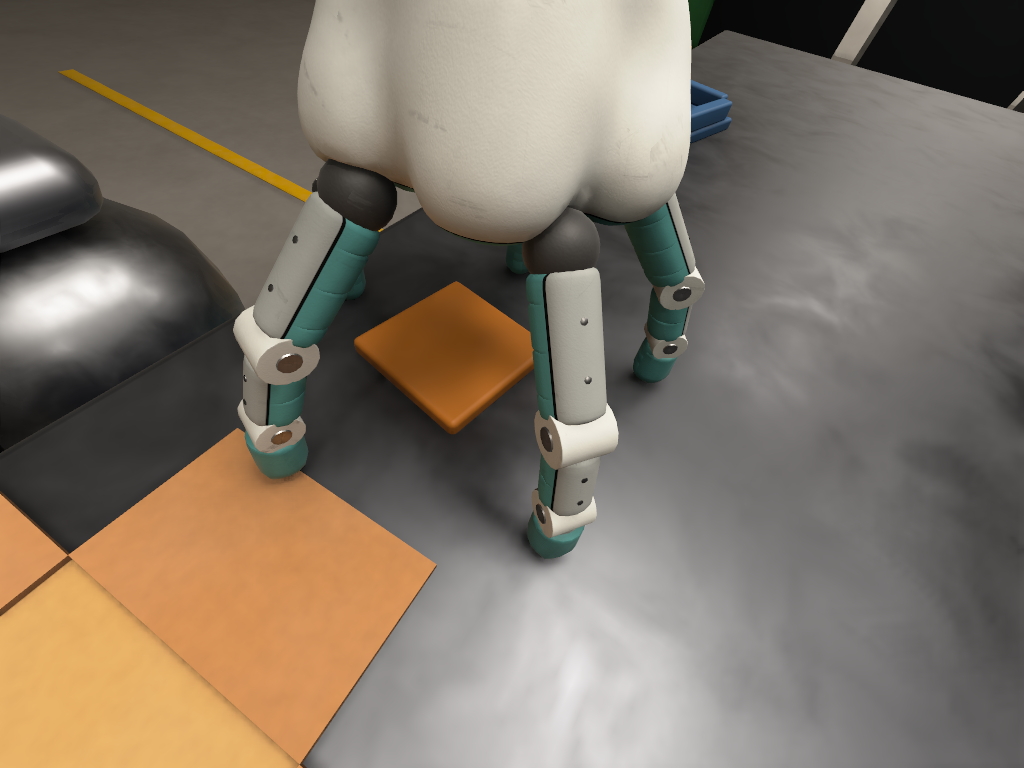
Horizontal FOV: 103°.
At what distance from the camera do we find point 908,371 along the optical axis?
9.70 inches

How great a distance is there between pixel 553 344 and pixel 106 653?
0.157 metres

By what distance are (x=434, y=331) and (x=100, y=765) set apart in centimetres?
17.3

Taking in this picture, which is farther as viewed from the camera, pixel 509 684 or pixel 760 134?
pixel 760 134

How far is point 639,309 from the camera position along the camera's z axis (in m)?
0.251

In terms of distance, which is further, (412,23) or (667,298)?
(667,298)

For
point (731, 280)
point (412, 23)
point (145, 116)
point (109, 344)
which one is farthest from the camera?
point (145, 116)

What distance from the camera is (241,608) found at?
13.0 centimetres

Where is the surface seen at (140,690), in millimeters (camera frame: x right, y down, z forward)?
(-105, 86, 116)

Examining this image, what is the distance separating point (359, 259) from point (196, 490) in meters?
0.112

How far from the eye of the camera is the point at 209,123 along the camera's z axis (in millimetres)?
2074

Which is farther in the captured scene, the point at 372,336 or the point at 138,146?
the point at 138,146

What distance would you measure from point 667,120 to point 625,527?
5.46 inches

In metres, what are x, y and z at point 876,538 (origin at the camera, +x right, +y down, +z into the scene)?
(0.156, 0.066, 0.177)

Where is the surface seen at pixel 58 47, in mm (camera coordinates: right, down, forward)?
(-2654, -1969, 2412)

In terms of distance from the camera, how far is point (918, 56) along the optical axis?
3.206 metres

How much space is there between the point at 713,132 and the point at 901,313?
0.906ft

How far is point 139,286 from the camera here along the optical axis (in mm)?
607

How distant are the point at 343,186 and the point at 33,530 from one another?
15.5 centimetres

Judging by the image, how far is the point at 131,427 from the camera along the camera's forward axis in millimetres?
167

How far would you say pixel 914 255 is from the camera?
33.6 cm

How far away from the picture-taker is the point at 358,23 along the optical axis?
0.085 meters

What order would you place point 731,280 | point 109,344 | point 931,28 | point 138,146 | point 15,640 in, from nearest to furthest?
point 15,640
point 731,280
point 109,344
point 138,146
point 931,28
